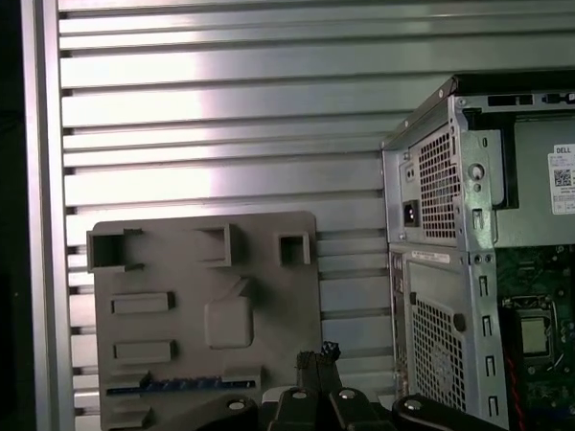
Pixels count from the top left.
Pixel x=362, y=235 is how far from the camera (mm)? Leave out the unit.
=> 381
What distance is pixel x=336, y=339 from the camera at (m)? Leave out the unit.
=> 0.375
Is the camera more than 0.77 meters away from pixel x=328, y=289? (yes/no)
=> No.
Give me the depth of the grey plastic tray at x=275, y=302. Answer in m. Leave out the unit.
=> 0.371
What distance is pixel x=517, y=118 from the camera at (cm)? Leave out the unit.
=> 22.1
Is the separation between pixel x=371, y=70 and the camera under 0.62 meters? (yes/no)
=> Yes.
